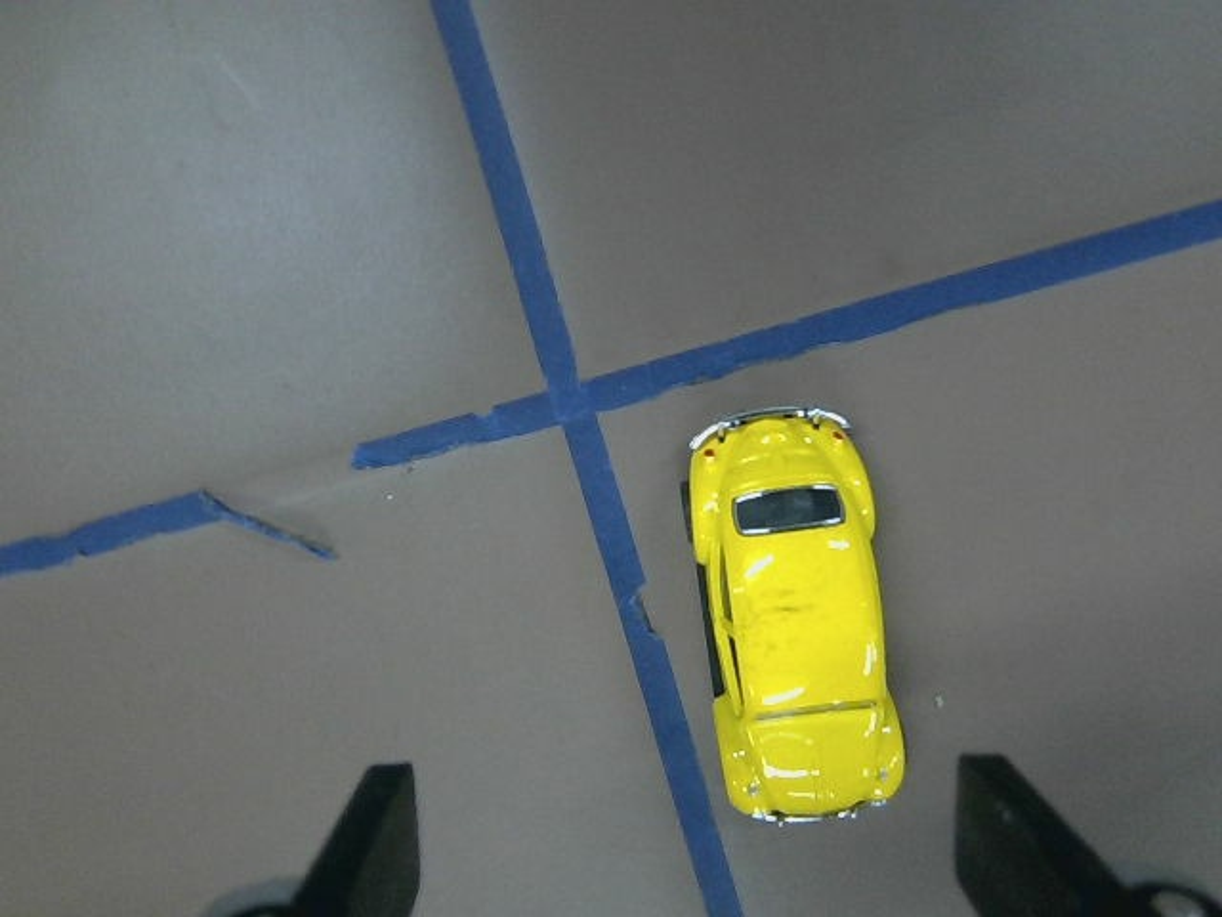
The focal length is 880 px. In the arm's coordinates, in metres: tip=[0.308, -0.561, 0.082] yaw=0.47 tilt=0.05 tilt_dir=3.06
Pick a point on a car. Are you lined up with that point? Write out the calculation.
Car: at (778, 497)
Where the gripper would land: (672, 645)
Gap right in the image ≈ 0.025 m
Gap up in the image ≈ 0.045 m
Image right, in the arm's axes = (cos(yaw), sin(yaw)) = (cos(0.47), sin(0.47)) = (0.892, 0.453)
Image up, in the arm's axes = (-sin(yaw), cos(yaw)) = (-0.453, 0.892)
Move = gap right · image right + gap up · image up = 0.025 · (0.892, 0.453) + 0.045 · (-0.453, 0.892) = (0.002, 0.051) m
Goal = tip + move = (0.308, -0.561) + (0.002, 0.051) = (0.310, -0.510) m
Length of the move = √(0.002² + 0.051²) = 0.051 m
Lined up (within 0.02 m)? 0.051 ≥ 0.02, so no
